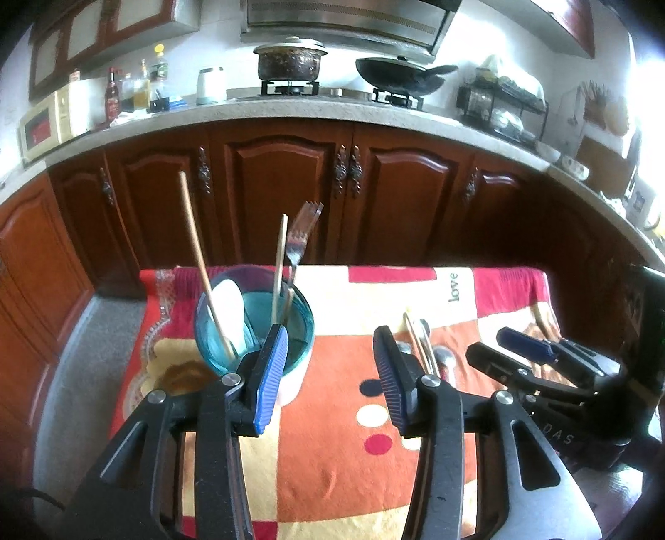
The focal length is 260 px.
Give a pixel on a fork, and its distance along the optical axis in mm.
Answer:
(301,236), 238 mm

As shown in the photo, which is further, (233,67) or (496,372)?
(233,67)

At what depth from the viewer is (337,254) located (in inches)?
35.02

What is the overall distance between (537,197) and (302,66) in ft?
3.295

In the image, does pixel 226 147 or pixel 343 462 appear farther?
pixel 226 147

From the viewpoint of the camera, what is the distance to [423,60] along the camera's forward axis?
0.851 meters

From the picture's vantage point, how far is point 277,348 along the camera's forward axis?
103 mm

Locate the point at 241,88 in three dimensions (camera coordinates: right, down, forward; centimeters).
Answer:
(-40.1, -84.4, 90.4)

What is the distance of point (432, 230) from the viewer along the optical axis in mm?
850

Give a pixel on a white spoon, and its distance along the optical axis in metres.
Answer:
[226, 307], 0.247 metres

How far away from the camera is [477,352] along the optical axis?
0.150 m

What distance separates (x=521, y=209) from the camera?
2.624 feet

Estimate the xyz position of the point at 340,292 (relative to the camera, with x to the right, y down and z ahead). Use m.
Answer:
(0.019, 0.032, 0.402)

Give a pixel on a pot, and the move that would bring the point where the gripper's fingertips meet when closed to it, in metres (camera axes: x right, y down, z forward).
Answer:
(290, 62), offset (-0.117, -0.681, 0.458)

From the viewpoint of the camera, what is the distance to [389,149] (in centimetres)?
65.7

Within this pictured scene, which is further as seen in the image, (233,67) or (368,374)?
(233,67)

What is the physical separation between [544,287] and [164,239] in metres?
1.156

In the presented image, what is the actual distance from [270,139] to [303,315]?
549 mm

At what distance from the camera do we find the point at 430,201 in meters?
0.773

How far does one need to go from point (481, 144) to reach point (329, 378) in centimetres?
77.6
